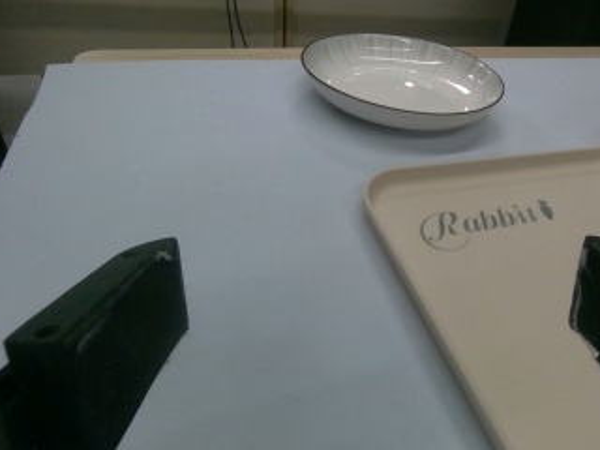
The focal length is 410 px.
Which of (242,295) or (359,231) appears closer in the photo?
(242,295)

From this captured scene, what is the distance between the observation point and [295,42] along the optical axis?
4.790 feet

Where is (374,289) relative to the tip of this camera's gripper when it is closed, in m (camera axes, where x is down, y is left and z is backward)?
(0.026, -0.019, -0.097)

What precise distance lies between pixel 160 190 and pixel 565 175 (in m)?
0.289

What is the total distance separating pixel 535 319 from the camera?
0.635ft

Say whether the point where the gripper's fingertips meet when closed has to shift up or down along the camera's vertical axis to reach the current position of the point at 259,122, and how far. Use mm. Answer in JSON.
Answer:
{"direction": "up", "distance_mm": 89}

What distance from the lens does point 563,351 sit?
0.181m

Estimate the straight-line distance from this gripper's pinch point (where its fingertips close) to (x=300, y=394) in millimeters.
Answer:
86

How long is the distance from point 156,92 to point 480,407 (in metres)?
0.336

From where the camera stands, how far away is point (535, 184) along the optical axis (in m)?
0.278

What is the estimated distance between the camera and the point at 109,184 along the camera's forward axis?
26.4 centimetres

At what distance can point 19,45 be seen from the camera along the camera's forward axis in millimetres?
1253

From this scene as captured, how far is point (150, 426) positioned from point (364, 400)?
0.083 m

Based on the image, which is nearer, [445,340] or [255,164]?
[445,340]

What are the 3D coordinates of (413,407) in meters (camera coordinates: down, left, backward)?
(0.076, -0.047, -0.165)

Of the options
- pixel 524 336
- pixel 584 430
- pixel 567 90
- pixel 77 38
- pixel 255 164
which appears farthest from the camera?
pixel 77 38

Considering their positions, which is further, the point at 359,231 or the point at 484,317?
the point at 359,231

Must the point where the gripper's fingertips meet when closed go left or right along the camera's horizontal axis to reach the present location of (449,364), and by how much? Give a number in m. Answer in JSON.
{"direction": "right", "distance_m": 0.045}

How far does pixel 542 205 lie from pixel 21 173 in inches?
13.32

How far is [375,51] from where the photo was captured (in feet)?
1.362

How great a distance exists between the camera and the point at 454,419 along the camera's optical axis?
0.161 meters

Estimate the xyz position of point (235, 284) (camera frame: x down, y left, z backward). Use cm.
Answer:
(3.0, 3.2, -20.9)

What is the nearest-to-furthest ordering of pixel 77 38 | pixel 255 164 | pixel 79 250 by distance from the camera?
pixel 79 250 → pixel 255 164 → pixel 77 38

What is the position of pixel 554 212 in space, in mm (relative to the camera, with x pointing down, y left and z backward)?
(-8, -169, -256)

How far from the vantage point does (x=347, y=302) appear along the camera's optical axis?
203mm

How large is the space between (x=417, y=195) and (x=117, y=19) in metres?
1.308

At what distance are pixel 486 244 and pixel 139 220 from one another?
202 mm
